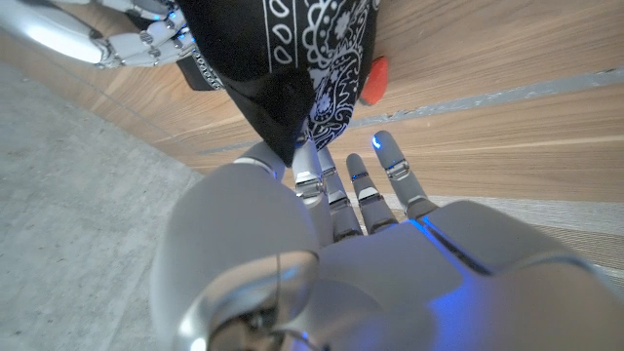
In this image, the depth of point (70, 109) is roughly 26.1 in.
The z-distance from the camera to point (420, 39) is 8.9 in.
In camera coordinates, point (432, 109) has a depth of 11.7 in.
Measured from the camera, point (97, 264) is 28.2 in away.
